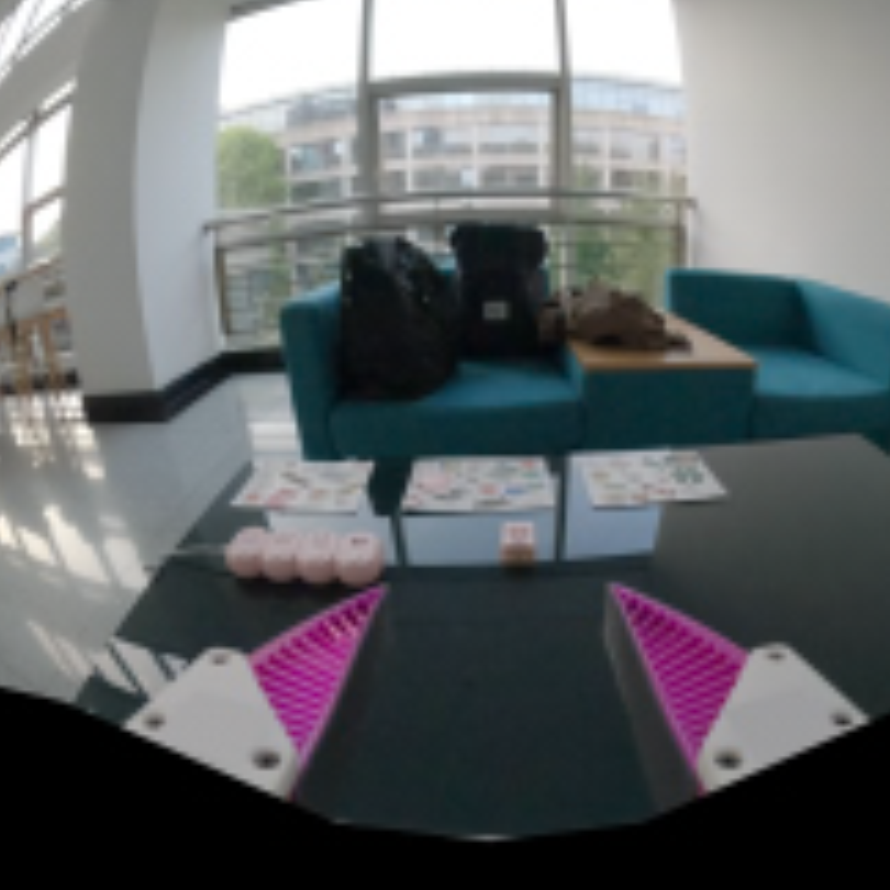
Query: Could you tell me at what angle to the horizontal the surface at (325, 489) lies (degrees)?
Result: 0
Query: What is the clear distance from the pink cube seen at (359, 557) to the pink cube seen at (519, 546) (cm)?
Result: 14
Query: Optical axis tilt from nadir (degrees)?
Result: 64
